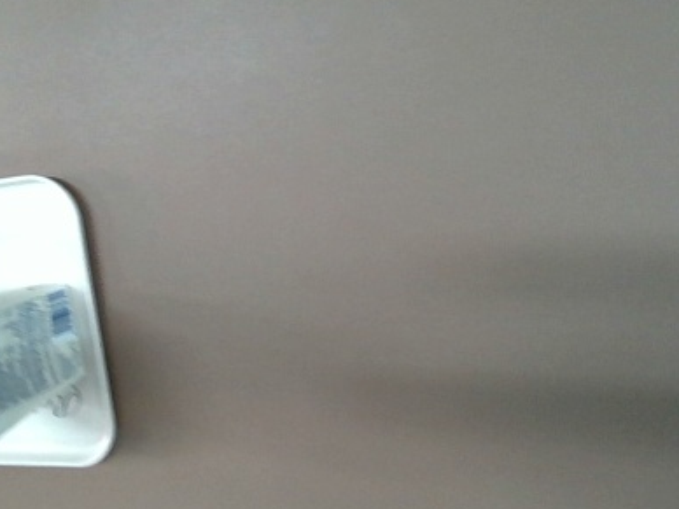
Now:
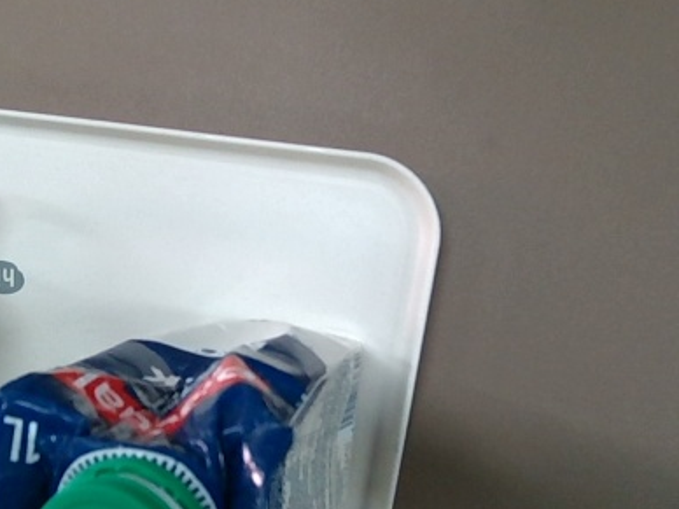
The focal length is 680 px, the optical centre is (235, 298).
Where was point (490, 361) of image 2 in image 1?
[133, 275]
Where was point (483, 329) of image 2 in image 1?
[124, 258]
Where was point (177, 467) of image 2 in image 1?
out of view
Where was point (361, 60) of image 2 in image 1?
[14, 116]
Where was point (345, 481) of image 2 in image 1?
[80, 363]
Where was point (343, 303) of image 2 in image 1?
[49, 263]
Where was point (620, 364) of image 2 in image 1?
[197, 259]
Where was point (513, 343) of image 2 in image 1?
[141, 262]
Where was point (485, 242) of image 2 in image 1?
[109, 207]
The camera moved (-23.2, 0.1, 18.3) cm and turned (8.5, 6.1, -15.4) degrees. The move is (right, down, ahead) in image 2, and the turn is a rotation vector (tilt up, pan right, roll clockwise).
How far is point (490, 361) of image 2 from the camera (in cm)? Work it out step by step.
Same point in image 1: (133, 275)
Lens distortion: small
With the camera's turn undone = (133, 275) rotated by (-8.5, -6.1, 15.4) degrees = (54, 339)
Parallax in x = 54 − 490 = -436 px
Pixels from centre = 54 − 235 = -181 px
Depth = (focal length × move right − pixels from centre × move ahead) / parallax = (680 × (-23.2) − (-181) × 18.3) / (-436) = (-15776 − (-3312.3)) / (-436) = -12463.7 / (-436) = 28.6 cm
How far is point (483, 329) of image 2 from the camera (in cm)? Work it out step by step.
Same point in image 1: (124, 258)
Lens distortion: small
With the camera's turn undone = (124, 258) rotated by (-8.5, -6.1, 15.4) degrees = (50, 320)
Parallax in x = 50 − 483 = -433 px
Pixels from centre = 50 − 235 = -185 px
Depth = (focal length × move right − pixels from centre × move ahead) / parallax = (680 × (-23.2) − (-185) × 18.3) / (-433) = (-15776 − (-3385.5)) / (-433) = -12390.5 / (-433) = 28.6 cm
